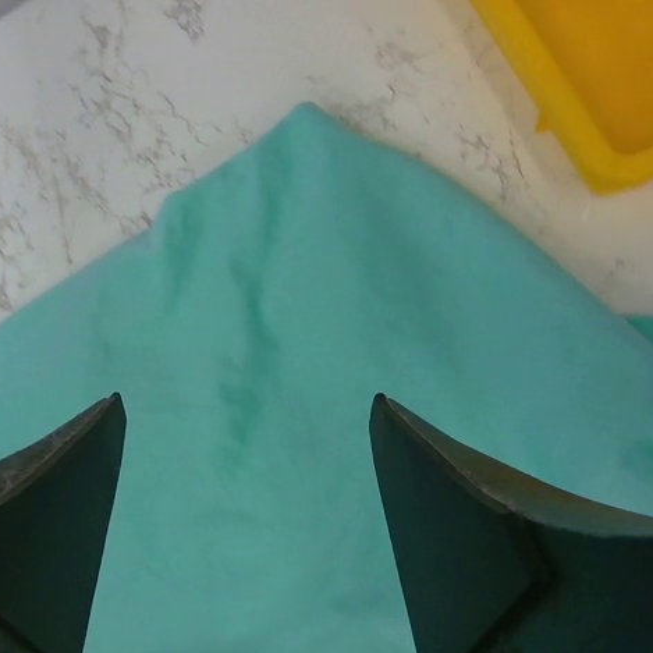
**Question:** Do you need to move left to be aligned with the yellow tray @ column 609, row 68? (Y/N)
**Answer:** N

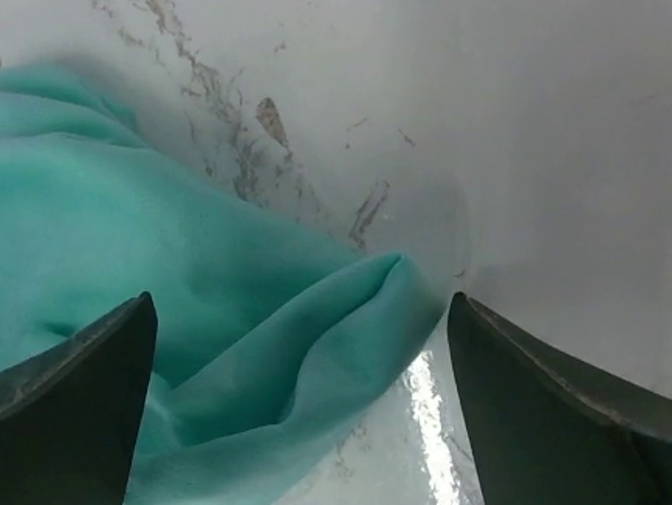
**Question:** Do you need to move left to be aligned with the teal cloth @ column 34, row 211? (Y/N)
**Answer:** Y

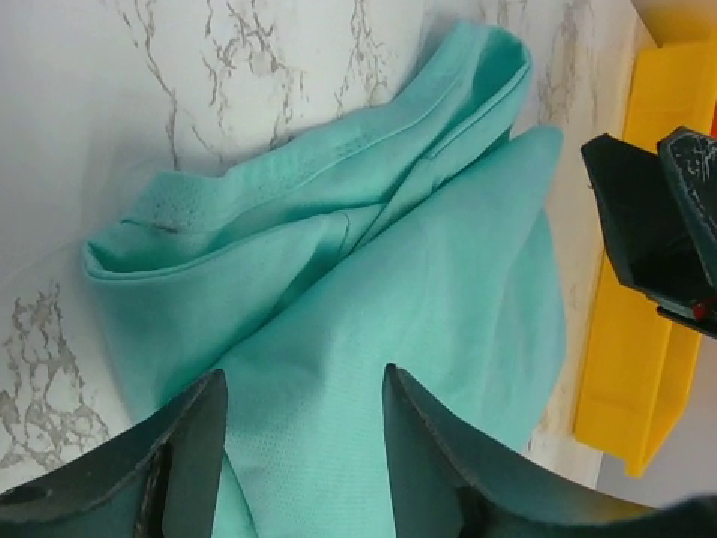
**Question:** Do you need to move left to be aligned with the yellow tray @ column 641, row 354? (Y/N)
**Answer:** N

